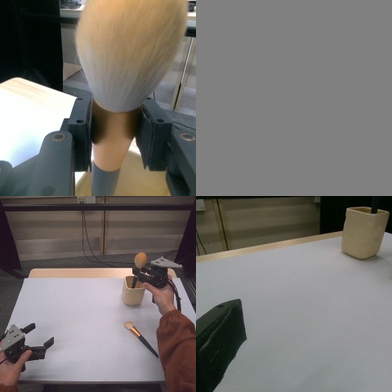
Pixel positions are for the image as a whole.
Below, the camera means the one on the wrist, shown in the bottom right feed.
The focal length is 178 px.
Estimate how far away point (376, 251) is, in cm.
45.1
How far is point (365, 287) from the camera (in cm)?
33.9
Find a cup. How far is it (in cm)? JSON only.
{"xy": [362, 232], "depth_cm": 40.3}
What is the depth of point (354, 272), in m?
0.388
